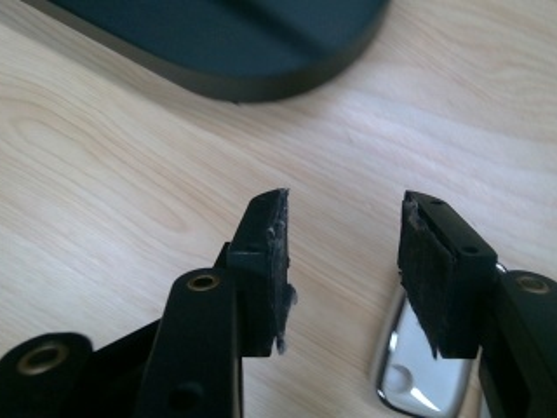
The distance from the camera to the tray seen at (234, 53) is 0.198 m.
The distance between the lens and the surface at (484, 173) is 0.182 m.
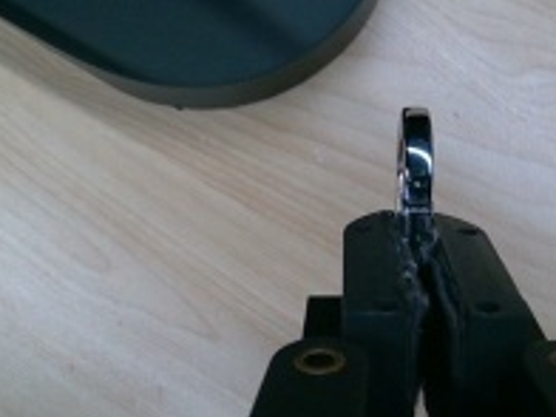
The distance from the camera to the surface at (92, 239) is 0.250 m.
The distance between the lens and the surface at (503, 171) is 0.238 m.
